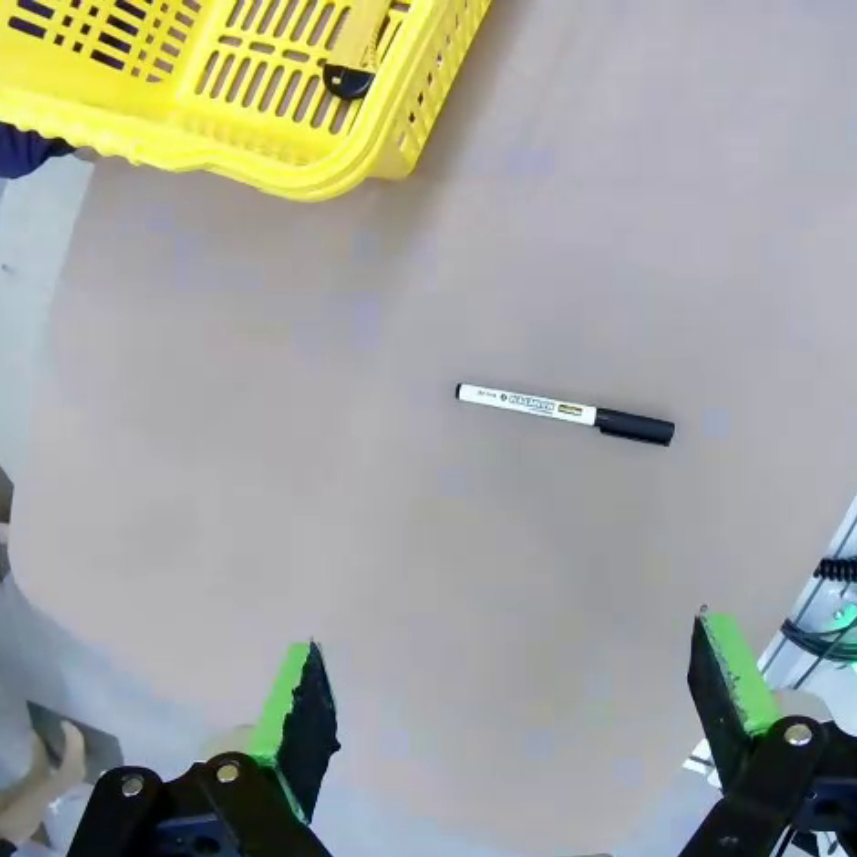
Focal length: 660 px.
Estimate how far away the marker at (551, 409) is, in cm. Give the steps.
True span ≈ 13.9 cm
Edges: (456, 390), (673, 435)
Span in pixels = √((673 - 456)² + (435 - 390)²) = 222 px
Depth = focal length · true span / span in pixels = 660 · 13.9 / 222 = 41.3 cm
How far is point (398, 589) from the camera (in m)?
0.450
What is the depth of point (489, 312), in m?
0.403
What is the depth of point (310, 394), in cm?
42.9
